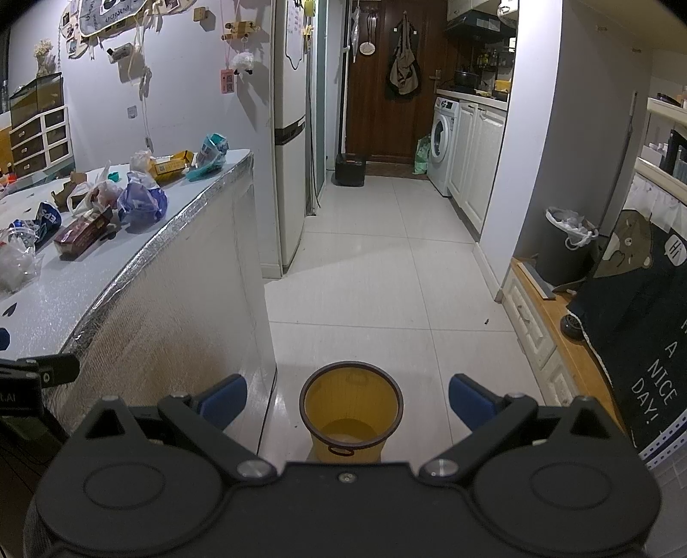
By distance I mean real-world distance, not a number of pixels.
Point x=463, y=60 and point x=295, y=195 are 2.44 metres apart.
Point x=283, y=182 and point x=257, y=317 are 0.73 metres apart.
Point x=596, y=248 and point x=101, y=371 are 1.51 metres apart.
The distance between the camera and point x=283, y=182 comes out to 1.29 metres.
The depth at point x=101, y=371 is 0.23 metres.
The depth of point x=295, y=195 exceeds that of point x=257, y=317 by 0.78 metres.
The range from the camera to point x=300, y=86 is 1.28 metres.
